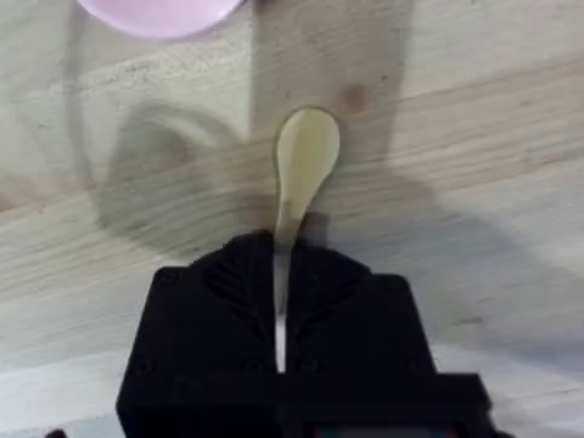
* **the small light wooden spoon at (298,172) depth (from camera) (metres):** 0.198
* **pixel (84,55) observed depth (metres):** 0.170
* **camera depth of pixel (514,192) (metres):** 0.196
